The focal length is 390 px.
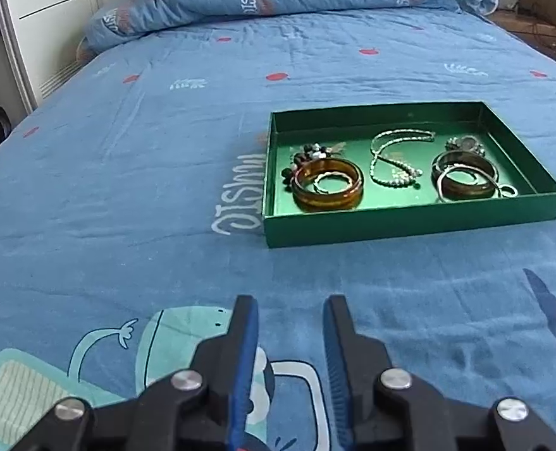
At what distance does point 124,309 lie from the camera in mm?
320

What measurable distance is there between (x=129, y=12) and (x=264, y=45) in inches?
26.07

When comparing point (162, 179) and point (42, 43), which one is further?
point (42, 43)

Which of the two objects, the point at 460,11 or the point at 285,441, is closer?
the point at 285,441

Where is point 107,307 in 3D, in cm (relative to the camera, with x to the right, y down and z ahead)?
(-15.3, 7.6, 32.2)

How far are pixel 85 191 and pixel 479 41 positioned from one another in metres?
0.998

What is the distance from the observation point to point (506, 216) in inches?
12.70

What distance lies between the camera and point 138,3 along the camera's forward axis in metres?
1.197

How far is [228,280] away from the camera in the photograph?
0.330 meters

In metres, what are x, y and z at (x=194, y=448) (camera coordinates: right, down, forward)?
(-0.017, 0.046, 0.069)

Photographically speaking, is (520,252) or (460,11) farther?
(460,11)

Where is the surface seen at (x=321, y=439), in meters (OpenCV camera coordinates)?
(0.027, 0.140, 0.224)

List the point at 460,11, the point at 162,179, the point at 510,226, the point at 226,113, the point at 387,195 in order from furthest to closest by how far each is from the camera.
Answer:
1. the point at 460,11
2. the point at 226,113
3. the point at 162,179
4. the point at 387,195
5. the point at 510,226

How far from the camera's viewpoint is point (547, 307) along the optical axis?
0.255 meters

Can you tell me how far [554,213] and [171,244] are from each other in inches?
15.23

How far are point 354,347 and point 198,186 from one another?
0.370 meters

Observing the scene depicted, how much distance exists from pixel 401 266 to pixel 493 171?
173 millimetres

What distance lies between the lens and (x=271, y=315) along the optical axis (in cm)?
29.9

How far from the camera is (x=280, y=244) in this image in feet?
1.138

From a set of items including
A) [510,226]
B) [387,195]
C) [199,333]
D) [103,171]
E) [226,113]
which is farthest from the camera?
[226,113]

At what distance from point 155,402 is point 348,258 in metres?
0.272

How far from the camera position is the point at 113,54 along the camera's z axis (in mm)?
1126

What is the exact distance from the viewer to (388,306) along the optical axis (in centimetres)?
28.9
